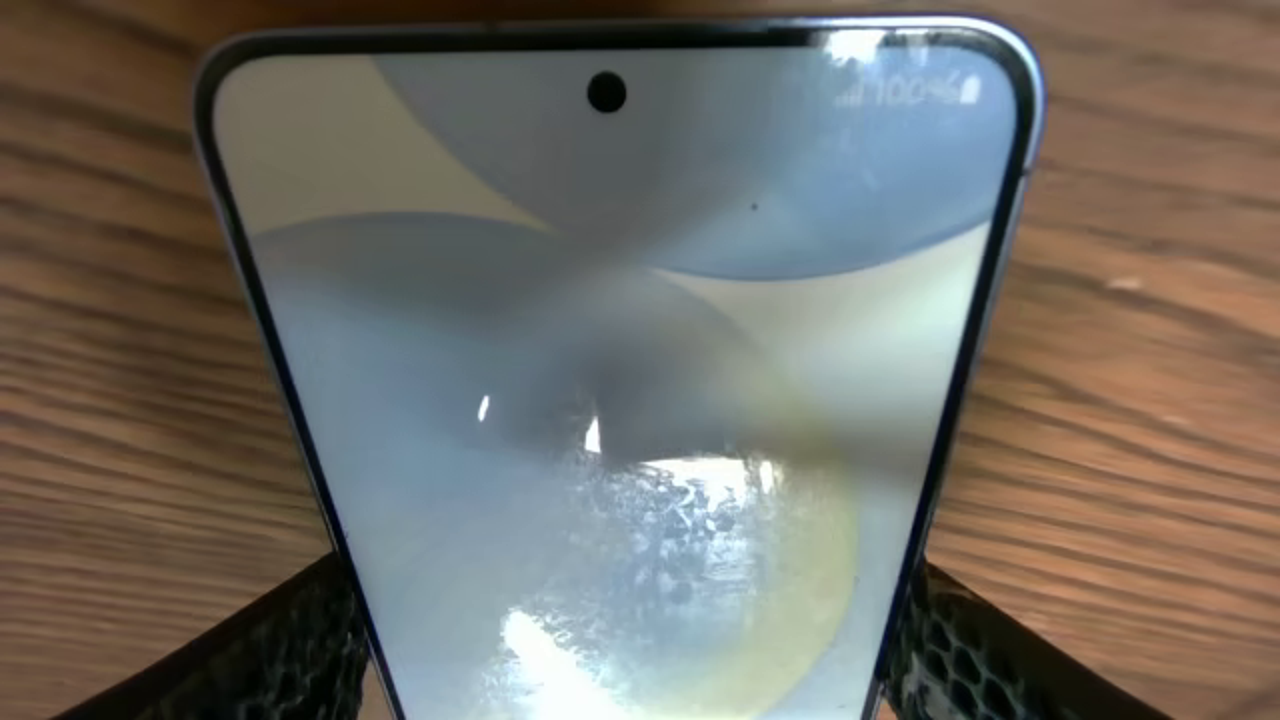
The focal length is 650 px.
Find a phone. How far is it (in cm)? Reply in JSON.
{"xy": [621, 243], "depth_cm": 6.1}
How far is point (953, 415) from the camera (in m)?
0.071
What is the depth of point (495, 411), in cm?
7.0
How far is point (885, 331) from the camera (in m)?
0.065
